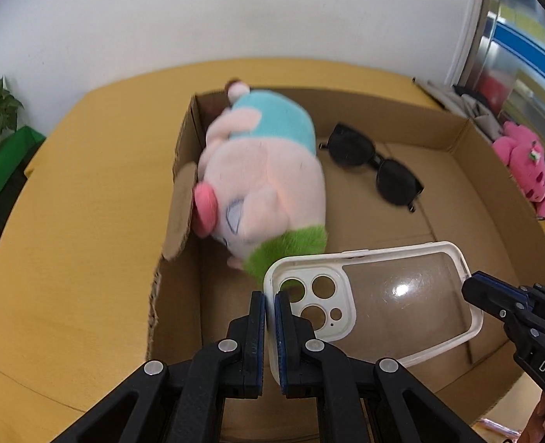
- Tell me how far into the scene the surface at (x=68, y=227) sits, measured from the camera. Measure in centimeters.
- 22.6 cm.
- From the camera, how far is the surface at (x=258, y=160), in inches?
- 5.7 in.
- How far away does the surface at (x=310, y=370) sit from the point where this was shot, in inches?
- 2.7 in.
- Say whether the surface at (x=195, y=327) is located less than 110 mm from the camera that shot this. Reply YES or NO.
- NO.
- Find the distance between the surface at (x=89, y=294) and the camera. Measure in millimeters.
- 181 mm.
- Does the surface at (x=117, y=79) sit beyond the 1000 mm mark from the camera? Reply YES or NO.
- NO.
